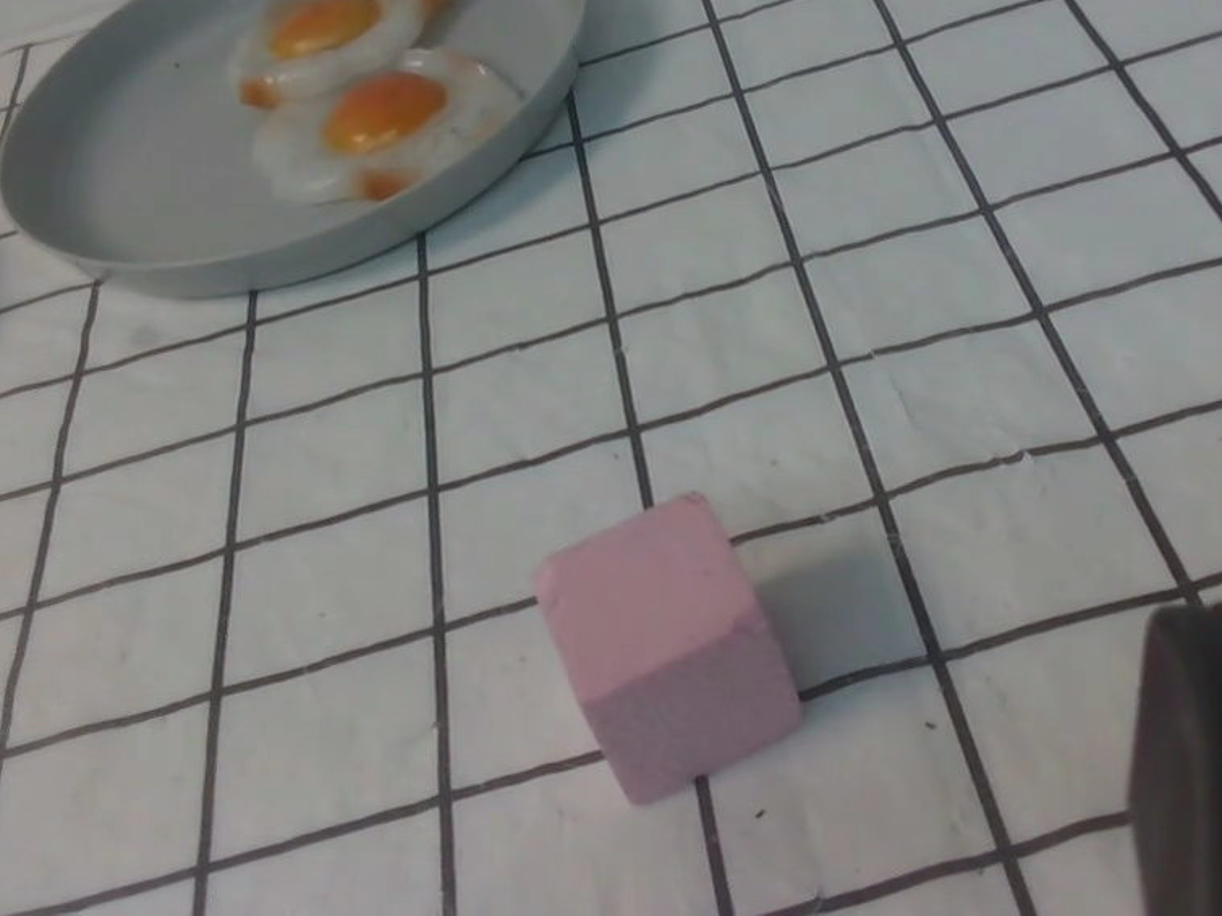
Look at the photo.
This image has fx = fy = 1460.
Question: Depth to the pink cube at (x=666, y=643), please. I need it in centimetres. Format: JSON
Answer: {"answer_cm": 24.4}

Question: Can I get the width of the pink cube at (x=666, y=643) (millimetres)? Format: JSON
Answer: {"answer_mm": 34}

